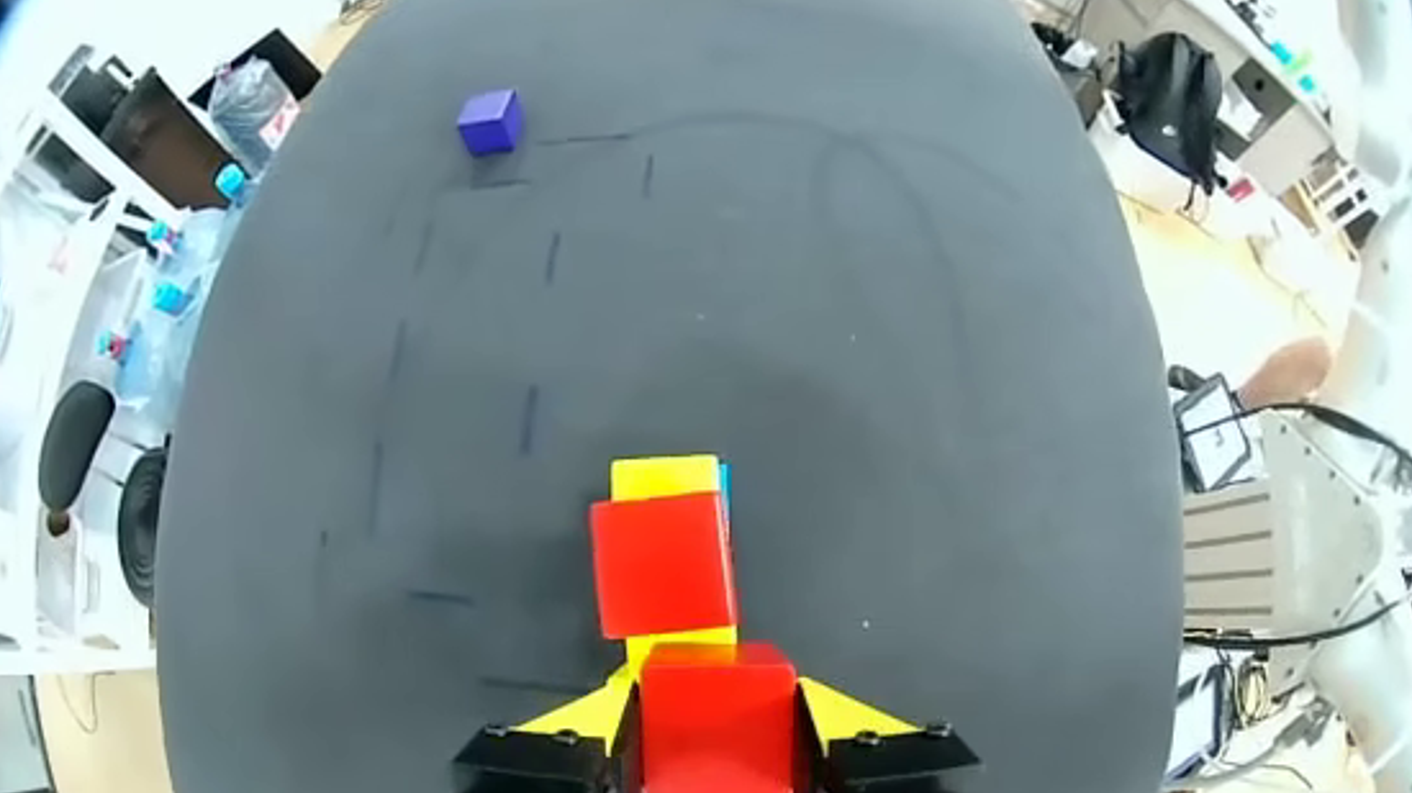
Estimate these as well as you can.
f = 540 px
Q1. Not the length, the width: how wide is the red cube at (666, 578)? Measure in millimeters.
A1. Around 29 mm

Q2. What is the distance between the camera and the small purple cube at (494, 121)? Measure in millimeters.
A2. Around 245 mm

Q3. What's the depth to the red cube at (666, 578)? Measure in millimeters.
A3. Around 115 mm

